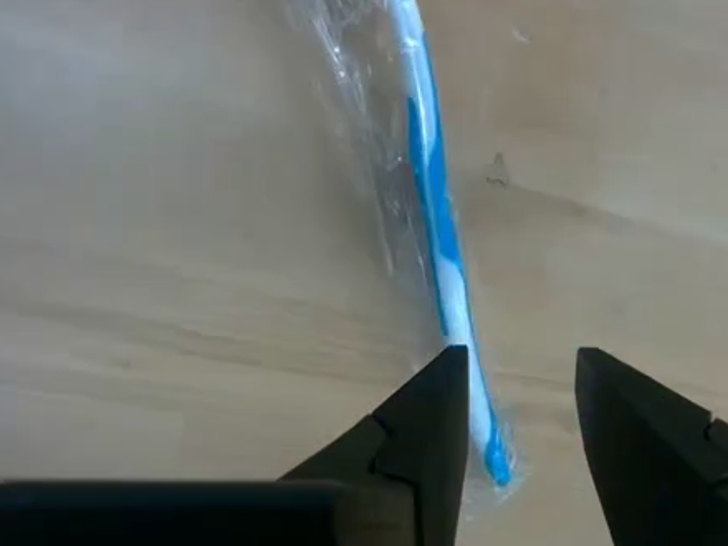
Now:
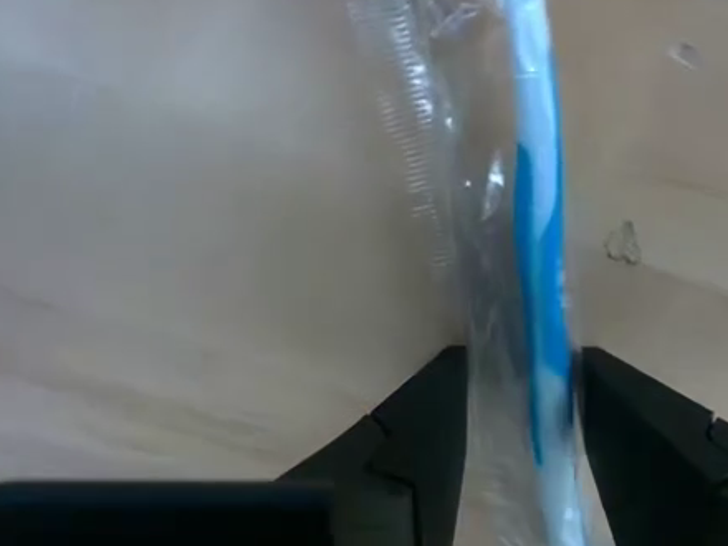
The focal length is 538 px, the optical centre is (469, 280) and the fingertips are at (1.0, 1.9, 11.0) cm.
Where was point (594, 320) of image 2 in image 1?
[482, 232]
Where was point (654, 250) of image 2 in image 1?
[520, 173]
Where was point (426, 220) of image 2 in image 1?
[347, 157]
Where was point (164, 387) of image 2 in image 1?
[152, 307]
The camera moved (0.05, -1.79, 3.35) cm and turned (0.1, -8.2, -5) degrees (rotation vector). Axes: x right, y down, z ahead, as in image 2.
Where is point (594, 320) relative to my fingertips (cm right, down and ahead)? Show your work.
Same point in image 1: (482, 232)
Lens distortion: small
Without the rotation = (482, 232) rotated by (-0.1, 8.2, 5) degrees = (564, 237)
Disparity in y = 237 - 320 = -83 px
Pixels from centre = 237 - 280 = -43 px
Depth = (focal length * move down - pixels from centre * move ahead) / disparity = (538 * (-1.79) - (-43) * 3.35) / (-83) = (-963.02 - (-144.05)) / (-83) = -818.97 / (-83) = 9.9 cm
Right of the camera = (x - centre x) * depth / focal length = (594 - 469) * 9.9 / 538 = 2.3 cm
Down from the camera = (y - centre y) * depth / focal length = (320 - 280) * 9.9 / 538 = 0.7 cm
Offset = (right, down, depth) - fingertips = (2.3, 0.7, 9.9) - (1.0, 1.9, 11.0) = (1.3, -1.2, -1.1) cm
Between the fingers? maybe
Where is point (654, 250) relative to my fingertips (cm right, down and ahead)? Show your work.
Same point in image 1: (520, 173)
Lens distortion: small
Without the rotation = (520, 173) rotated by (-0.1, 8.2, 5) degrees = (609, 180)
Disparity in y = 180 - 250 = -70 px
Pixels from centre = 180 - 280 = -100 px
Depth = (focal length * move down - pixels from centre * move ahead) / disparity = (538 * (-1.79) - (-100) * 3.35) / (-70) = (-963.02 - (-335)) / (-70) = -628.02 / (-70) = 9.0 cm
Right of the camera = (x - centre x) * depth / focal length = (654 - 469) * 9.0 / 538 = 3.1 cm
Down from the camera = (y - centre y) * depth / focal length = (250 - 280) * 9.0 / 538 = -0.5 cm
Offset = (right, down, depth) - fingertips = (3.1, -0.5, 9.0) - (1.0, 1.9, 11.0) = (2.1, -2.4, -2.0) cm
Between the fingers? no
